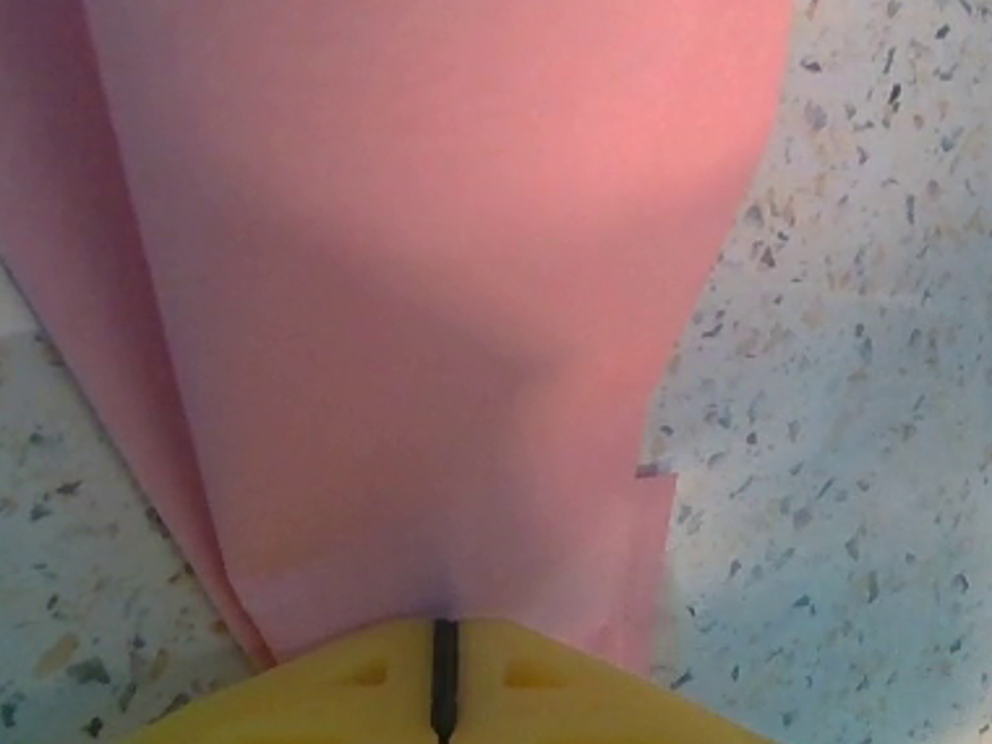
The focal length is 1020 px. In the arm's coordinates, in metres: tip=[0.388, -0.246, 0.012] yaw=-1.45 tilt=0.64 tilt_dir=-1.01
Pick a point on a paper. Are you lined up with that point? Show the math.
Paper: at (361, 170)
Spot straight below the gripper: (431, 658)
Offset right in the picture ≈ -0.010 m
Offset up in the picture ≈ 0.047 m
Picture right, in the arm's axes = (cos(yaw), sin(yaw)) = (cos(-1.45), sin(-1.45)) = (0.121, -0.993)
Picture up, in the arm's axes = (-sin(yaw), cos(yaw)) = (0.993, 0.121)
Move = offset right × picture right + offset up × picture up = -0.010 × (0.121, -0.993) + 0.047 × (0.993, 0.121) = (0.045, 0.016) m
New position = tip + move = (0.388, -0.246) + (0.045, 0.016) = (0.433, -0.230) m
Distance to move = √(0.045² + 0.016²) = 0.048 m
Lined up (within 0.02 m)? 0.048 ≥ 0.02, so no
